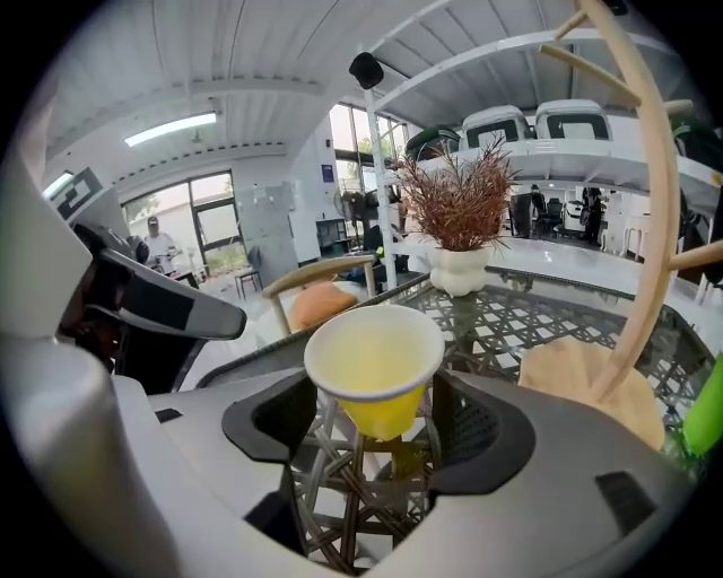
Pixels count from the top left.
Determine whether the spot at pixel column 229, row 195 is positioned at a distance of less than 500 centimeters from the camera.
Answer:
yes
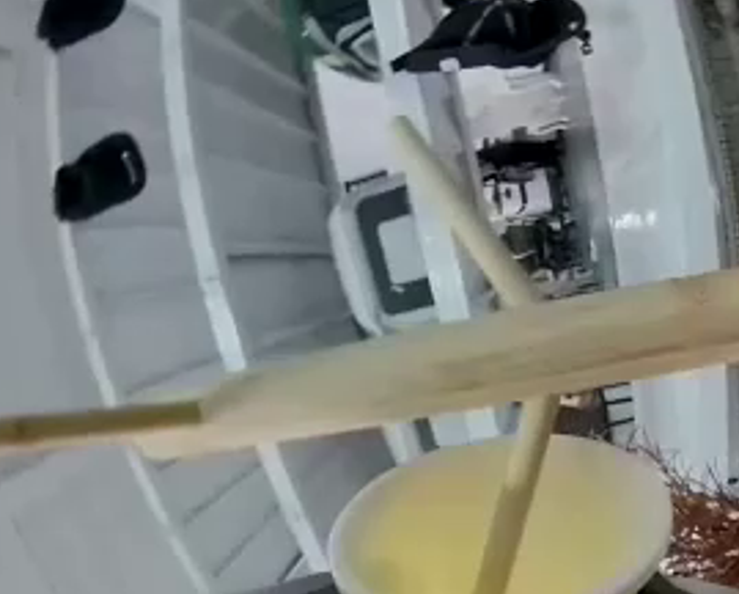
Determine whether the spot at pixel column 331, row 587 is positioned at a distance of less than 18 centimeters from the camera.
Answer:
yes
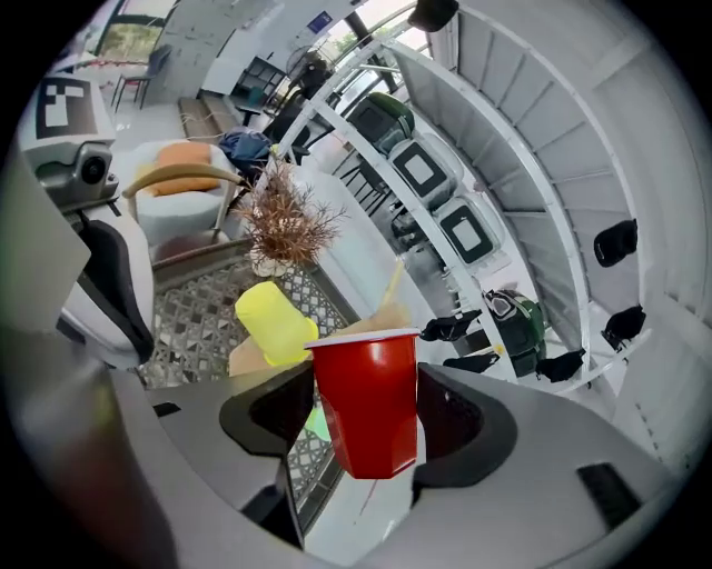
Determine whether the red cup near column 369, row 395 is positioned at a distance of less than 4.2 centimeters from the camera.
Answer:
no
